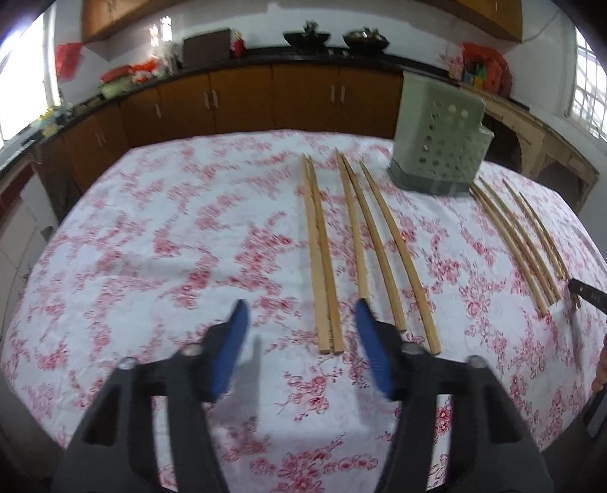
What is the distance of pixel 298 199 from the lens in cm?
24.6

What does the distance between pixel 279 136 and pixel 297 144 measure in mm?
47

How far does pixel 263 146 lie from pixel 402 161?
0.703ft

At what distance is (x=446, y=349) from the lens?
5.32 inches

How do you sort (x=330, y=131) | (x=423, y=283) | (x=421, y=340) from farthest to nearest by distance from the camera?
(x=330, y=131) → (x=423, y=283) → (x=421, y=340)

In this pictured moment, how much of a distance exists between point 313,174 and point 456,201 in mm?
198

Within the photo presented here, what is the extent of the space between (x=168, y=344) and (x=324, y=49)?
1.666m

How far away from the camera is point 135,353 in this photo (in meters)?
0.124

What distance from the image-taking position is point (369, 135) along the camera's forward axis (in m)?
1.335

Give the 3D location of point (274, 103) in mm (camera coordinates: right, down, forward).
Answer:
(-172, -848, 1192)

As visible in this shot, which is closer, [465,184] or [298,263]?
[298,263]

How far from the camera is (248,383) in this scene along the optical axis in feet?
0.402

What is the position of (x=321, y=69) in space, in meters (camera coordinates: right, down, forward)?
(0.102, -0.995, 1.036)

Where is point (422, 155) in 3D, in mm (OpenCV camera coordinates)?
(139, -107, 234)

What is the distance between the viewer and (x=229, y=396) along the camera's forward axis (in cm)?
11.6

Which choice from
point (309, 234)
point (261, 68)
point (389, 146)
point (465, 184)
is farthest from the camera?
point (261, 68)

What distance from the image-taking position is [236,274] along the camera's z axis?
17.9 centimetres

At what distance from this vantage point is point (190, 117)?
47.74 inches

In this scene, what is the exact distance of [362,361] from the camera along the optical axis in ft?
0.440

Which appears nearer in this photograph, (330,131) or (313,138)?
(313,138)

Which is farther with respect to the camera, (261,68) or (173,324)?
(261,68)

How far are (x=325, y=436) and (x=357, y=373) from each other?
0.045m

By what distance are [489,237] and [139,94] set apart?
1844 millimetres
